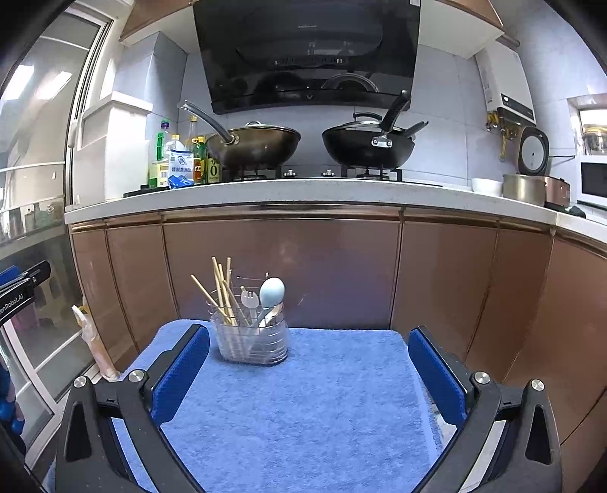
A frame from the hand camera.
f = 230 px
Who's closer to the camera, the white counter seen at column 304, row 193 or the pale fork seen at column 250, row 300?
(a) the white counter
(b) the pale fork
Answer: (b)
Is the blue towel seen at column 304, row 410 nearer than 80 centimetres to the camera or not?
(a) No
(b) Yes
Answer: (b)
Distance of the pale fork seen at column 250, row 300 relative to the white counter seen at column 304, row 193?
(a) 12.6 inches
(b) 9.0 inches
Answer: (b)
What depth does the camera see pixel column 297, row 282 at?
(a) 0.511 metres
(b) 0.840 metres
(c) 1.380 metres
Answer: (a)
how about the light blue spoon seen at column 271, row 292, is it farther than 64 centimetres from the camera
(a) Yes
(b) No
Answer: (b)
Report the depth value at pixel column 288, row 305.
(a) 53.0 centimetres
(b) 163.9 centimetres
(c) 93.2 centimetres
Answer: (a)
